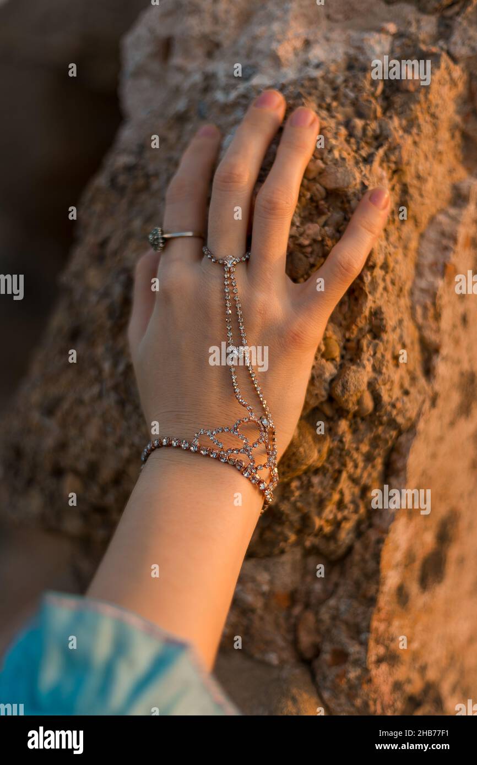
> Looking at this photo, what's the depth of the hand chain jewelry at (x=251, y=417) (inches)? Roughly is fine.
14
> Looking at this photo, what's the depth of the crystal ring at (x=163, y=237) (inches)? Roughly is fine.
15
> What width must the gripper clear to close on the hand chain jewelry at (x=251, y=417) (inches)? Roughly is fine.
2
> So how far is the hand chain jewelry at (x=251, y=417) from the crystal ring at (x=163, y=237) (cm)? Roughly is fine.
10
